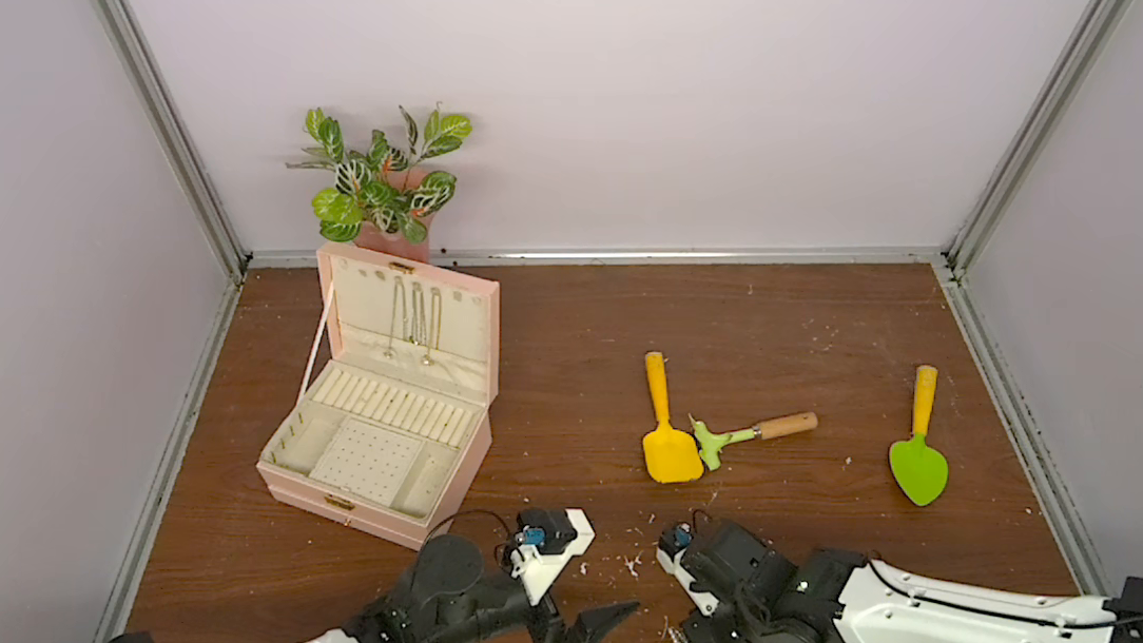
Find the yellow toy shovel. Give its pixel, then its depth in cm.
(671, 454), 99.8 cm
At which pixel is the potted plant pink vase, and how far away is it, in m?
(382, 199), 0.906 m
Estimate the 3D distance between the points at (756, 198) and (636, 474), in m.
0.486
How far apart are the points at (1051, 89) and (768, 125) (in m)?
0.361
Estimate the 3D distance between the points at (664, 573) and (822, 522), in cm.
21.6
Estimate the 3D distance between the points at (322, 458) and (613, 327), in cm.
46.9
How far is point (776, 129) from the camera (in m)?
1.089
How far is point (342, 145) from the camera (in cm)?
95.8
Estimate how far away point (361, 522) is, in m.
0.918
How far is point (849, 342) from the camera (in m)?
1.136
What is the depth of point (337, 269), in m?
0.948
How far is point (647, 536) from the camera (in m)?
0.936
